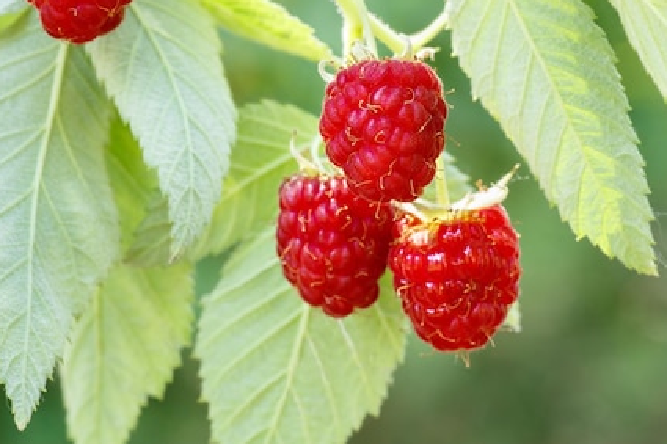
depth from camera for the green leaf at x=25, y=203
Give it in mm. Around 275 mm
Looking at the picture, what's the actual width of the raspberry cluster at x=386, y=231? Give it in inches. Around 1.4 in
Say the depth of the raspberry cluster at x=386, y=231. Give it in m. Around 0.294 m
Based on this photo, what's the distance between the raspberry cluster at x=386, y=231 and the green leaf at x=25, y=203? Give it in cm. Around 5.5 cm
